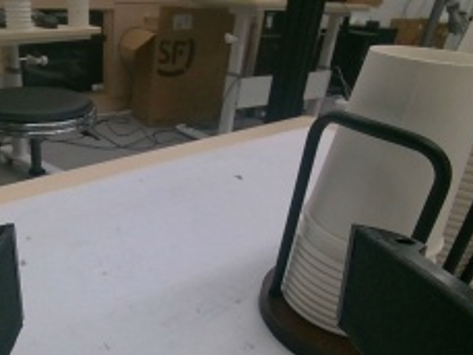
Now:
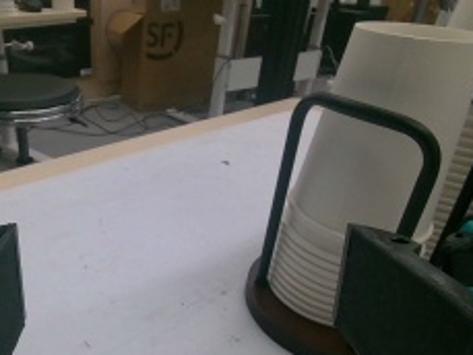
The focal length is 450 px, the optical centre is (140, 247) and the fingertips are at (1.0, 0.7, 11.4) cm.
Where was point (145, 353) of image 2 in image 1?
out of view
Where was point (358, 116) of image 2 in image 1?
[371, 133]
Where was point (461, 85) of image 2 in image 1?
[470, 107]
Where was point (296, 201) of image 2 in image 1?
[311, 213]
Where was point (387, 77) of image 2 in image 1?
[400, 98]
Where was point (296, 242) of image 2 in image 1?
[310, 253]
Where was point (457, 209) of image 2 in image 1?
[466, 225]
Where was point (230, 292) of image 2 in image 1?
[244, 300]
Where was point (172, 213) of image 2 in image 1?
[187, 225]
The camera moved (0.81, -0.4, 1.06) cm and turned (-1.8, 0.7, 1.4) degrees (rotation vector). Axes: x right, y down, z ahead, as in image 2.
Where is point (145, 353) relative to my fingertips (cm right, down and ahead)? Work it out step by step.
Same point in image 1: out of view, so can't triangulate
Depth ≈ 23.8 cm
Right of the camera = (x − centre x) × depth / focal length = (145 − 140) × 23.8 / 450 = 0.3 cm
Down from the camera = (y − centre y) × depth / focal length = (353 − 247) × 23.8 / 450 = 5.6 cm
Offset = (right, down, depth) − fingertips = (0.3, 5.6, 23.8) − (1.0, 0.7, 11.4) = (-0.7, 4.9, 12.4) cm
Between the fingers? no
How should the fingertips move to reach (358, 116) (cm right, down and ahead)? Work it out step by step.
Same point in image 1: (371, 133)
Lens distortion: small
Without the rotation = (371, 133) rotated by (1.8, -0.7, -1.4) degrees = (363, 113)
Parallax in x = 363 − 358 = 5 px, too small to triangulate
Depth ≈ 18.1 cm
Right of the camera = (x − centre x) × depth / focal length = (358 − 140) × 18.1 / 450 = 8.8 cm
Down from the camera = (y − centre y) × depth / focal length = (116 − 247) × 18.1 / 450 = -5.3 cm
Offset = (right, down, depth) − fingertips = (8.8, -5.3, 18.1) − (1.0, 0.7, 11.4) = (7.8, -6.0, 6.7) cm
Between the fingers? no
